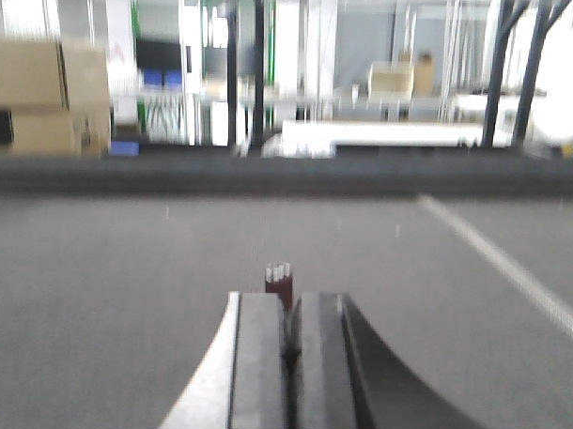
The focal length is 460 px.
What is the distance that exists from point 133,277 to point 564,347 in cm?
46.2

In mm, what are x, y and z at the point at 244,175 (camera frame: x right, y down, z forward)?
(-87, -82, 956)

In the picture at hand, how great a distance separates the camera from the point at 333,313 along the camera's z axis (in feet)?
0.34

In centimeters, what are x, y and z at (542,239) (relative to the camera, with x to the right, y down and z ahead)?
(39.2, 3.9, 71.6)

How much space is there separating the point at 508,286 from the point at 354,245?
0.670ft

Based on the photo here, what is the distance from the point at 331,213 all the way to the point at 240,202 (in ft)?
0.56

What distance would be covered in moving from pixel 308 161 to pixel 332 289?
1.554 feet

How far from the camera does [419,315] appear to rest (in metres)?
0.49

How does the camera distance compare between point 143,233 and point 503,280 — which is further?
point 143,233

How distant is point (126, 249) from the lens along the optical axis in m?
0.64

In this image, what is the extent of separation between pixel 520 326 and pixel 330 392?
0.46 m

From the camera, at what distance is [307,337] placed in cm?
9.6

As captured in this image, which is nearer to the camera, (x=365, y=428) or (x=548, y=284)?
(x=365, y=428)

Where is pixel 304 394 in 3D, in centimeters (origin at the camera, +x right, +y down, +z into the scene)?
(0.3, 3.1, 8.2)

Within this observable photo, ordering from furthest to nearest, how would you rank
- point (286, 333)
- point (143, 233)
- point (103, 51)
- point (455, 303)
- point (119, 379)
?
point (103, 51) → point (143, 233) → point (455, 303) → point (119, 379) → point (286, 333)

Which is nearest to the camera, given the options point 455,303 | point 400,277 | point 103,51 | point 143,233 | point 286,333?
point 286,333

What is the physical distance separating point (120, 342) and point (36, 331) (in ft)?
0.28

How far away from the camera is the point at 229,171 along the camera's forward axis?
0.95 metres

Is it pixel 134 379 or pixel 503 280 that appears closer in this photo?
pixel 134 379

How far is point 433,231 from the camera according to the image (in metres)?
0.74

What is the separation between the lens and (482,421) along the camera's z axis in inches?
13.68

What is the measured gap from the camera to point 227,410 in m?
0.08

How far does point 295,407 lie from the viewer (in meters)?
0.08
